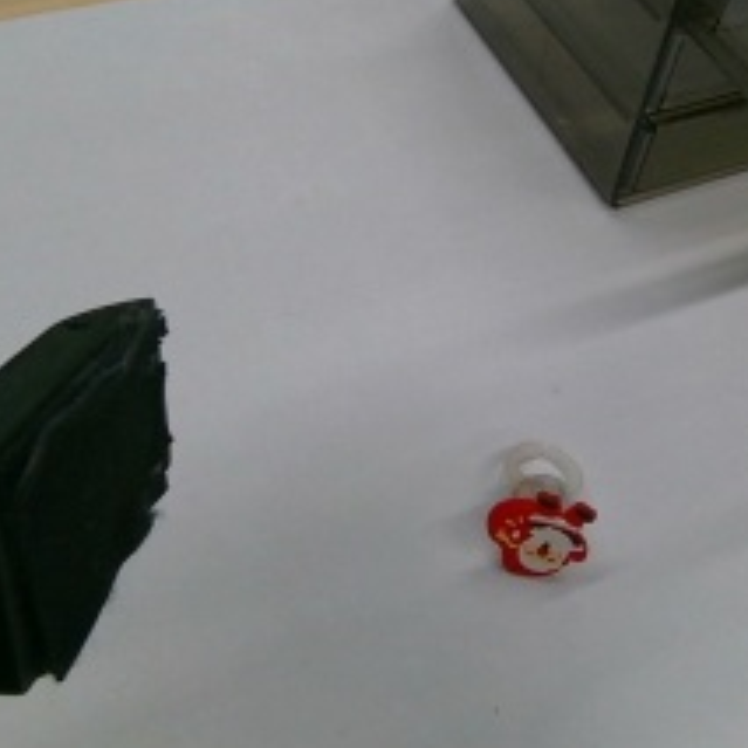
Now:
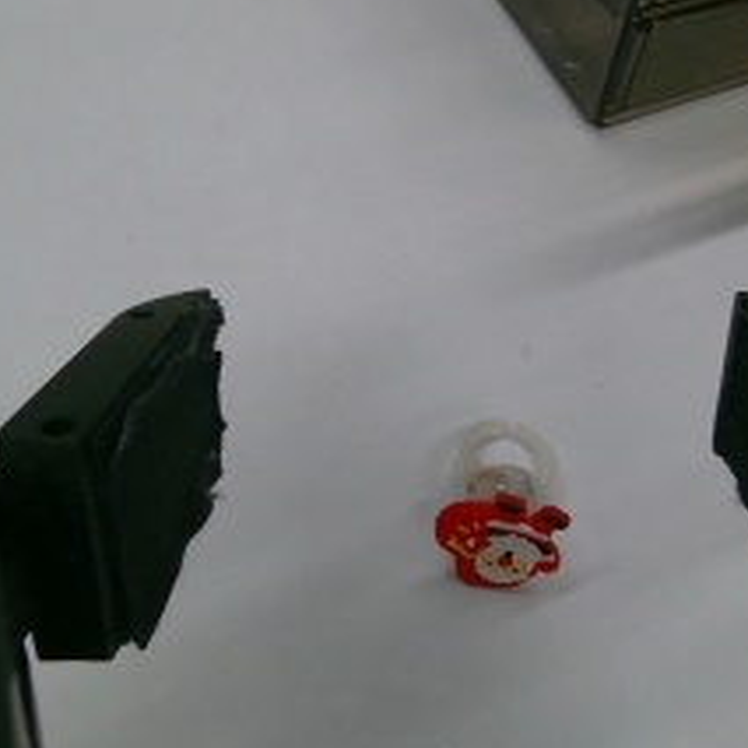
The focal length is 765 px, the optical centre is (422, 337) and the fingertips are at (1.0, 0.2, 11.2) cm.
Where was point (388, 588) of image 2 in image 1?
[444, 575]
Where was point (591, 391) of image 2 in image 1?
[612, 420]
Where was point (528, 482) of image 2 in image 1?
[561, 488]
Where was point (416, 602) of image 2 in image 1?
[464, 590]
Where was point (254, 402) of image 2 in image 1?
[297, 434]
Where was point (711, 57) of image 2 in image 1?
[704, 152]
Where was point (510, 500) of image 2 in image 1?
[548, 497]
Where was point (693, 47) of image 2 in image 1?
[690, 144]
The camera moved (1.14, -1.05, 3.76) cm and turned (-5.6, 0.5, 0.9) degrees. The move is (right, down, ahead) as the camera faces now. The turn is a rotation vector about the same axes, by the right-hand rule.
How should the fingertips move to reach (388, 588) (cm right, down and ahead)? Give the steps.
In image 1: (444, 575)
Lens distortion: small
Without the rotation = (444, 575) rotated by (5.6, -0.5, -0.9) degrees = (440, 495)
Parallax in y = 495 - 588 = -93 px
Pixels from centre = 495 - 337 = 158 px
Depth = (focal length * move down - pixels from centre * move ahead) / parallax = (765 * (-1.05) - 158 * 3.76) / (-93) = (-803.25 - 594.08) / (-93) = -1397.33 / (-93) = 15.0 cm
Right of the camera = (x - centre x) * depth / focal length = (388 - 422) * 15.0 / 765 = -0.7 cm
Down from the camera = (y - centre y) * depth / focal length = (588 - 337) * 15.0 / 765 = 4.9 cm
From the fingertips = (right, down, depth) - fingertips = (-0.7, 4.9, 15.0) - (1.0, 0.2, 11.2) = (-1.7, 4.7, 3.8) cm
Is that point where the fingertips would close? no
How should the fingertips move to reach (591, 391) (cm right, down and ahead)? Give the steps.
In image 1: (612, 420)
Lens distortion: small
Without the rotation = (612, 420) rotated by (5.6, -0.5, -0.9) degrees = (605, 342)
Parallax in y = 342 - 391 = -49 px
Pixels from centre = 342 - 337 = 5 px
Depth = (focal length * move down - pixels from centre * move ahead) / parallax = (765 * (-1.05) - 5 * 3.76) / (-49) = (-803.25 - 18.8) / (-49) = -822.05 / (-49) = 16.8 cm
Right of the camera = (x - centre x) * depth / focal length = (591 - 422) * 16.8 / 765 = 3.7 cm
Down from the camera = (y - centre y) * depth / focal length = (391 - 337) * 16.8 / 765 = 1.2 cm
From the fingertips = (right, down, depth) - fingertips = (3.7, 1.2, 16.8) - (1.0, 0.2, 11.2) = (2.7, 1.0, 5.6) cm
Is that point where the fingertips would close? no
